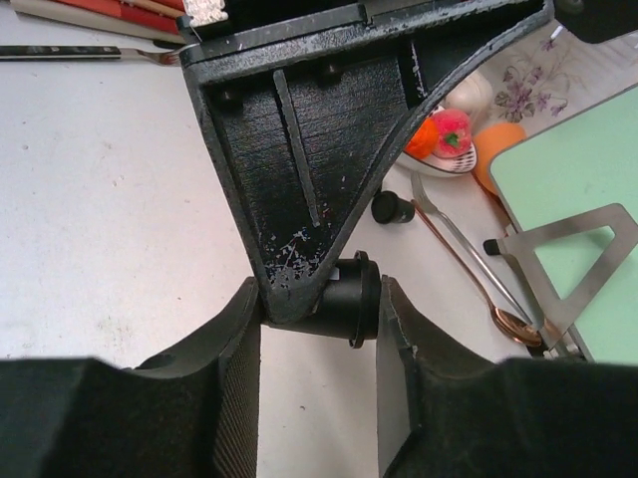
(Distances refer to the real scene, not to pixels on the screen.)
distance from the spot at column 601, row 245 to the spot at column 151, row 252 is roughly 424mm
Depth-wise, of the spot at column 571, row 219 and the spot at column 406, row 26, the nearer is the spot at column 406, row 26.
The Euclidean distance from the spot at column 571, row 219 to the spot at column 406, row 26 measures 390mm.
